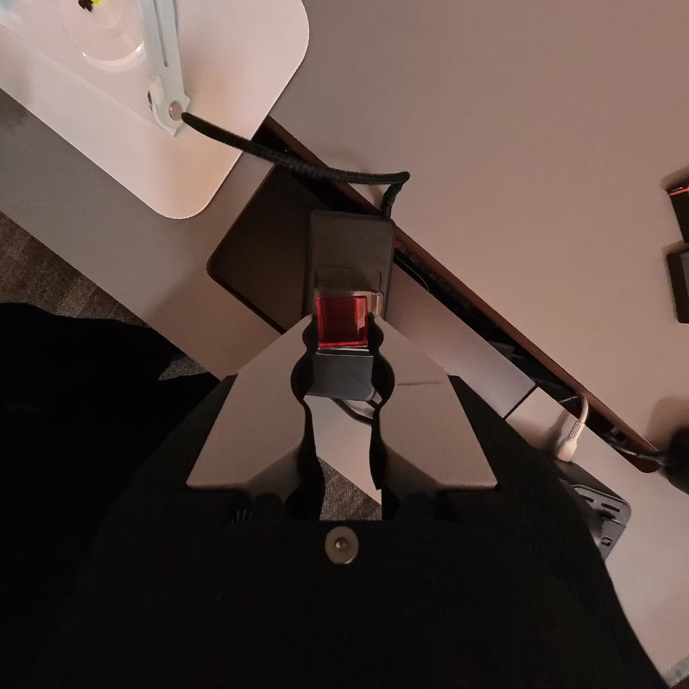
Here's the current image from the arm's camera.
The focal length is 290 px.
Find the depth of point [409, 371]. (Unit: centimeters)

Approximately 9.7 centimeters

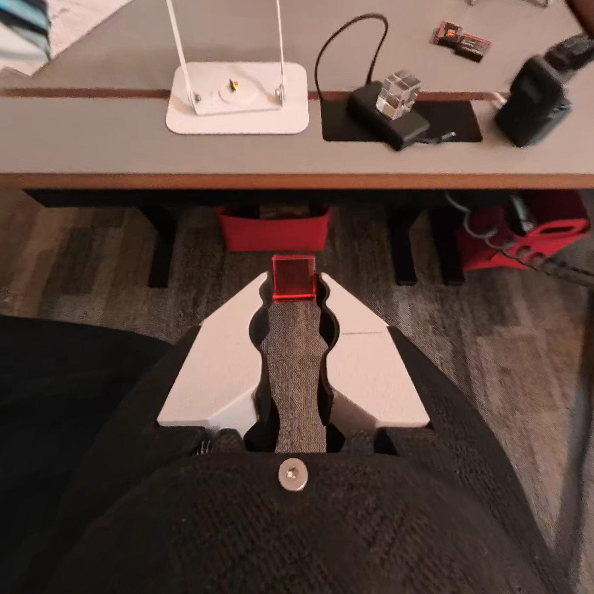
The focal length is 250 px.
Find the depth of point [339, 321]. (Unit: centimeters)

Approximately 9.7 centimeters

